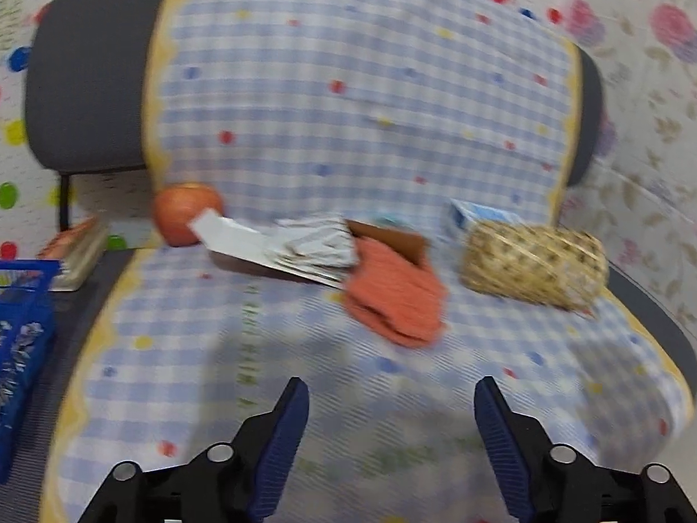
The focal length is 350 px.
In this picture, the orange knitted cloth located at 395,298 is positioned, with respect to the reddish round fruit located at 184,214, to the right.
In this picture, the reddish round fruit located at 184,214 is positioned, with respect to the woven straw basket located at 533,267, to the left.
Considering only the image's vertical axis, the way the orange knitted cloth located at 395,298 lies from the blue checked cloth located at 330,84 is down.
Vertical direction in the photo, the reddish round fruit located at 184,214 to the blue checked cloth located at 330,84: up.
